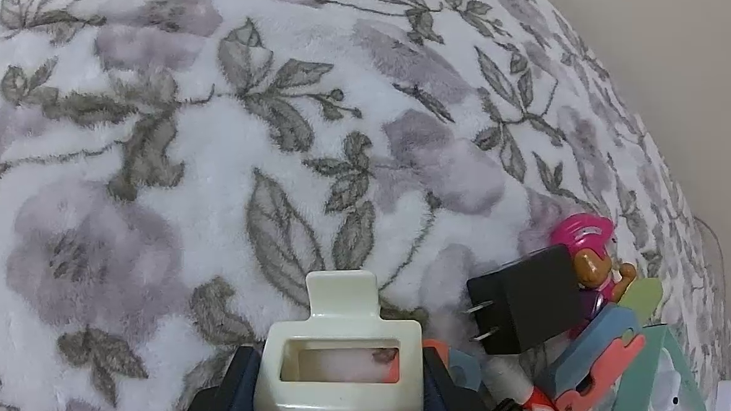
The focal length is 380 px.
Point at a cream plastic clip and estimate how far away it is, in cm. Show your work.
Location: (343, 318)
Opposite edges: (264, 347), (421, 347)
Size in pixels = 421 - 264 = 157 px
Real size ≈ 5.0 cm
Depth = focal length * real size / size in pixels = 380 * 5.0 / 157 = 12.1 cm
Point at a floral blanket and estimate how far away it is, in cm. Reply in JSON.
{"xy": [154, 80], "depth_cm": 13.9}
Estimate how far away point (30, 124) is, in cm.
11.6
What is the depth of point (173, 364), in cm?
12.1
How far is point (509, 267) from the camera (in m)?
0.152
